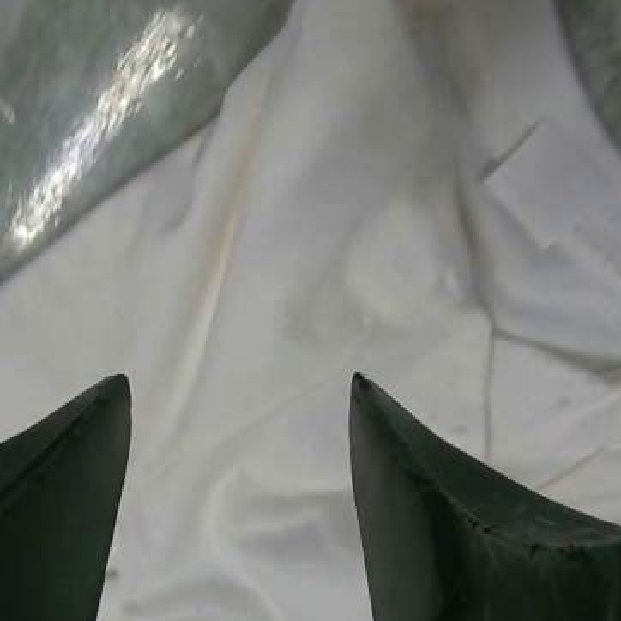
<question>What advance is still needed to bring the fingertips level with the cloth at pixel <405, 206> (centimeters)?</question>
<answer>8.2 cm</answer>
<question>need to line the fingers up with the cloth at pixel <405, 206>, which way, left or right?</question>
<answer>Right</answer>
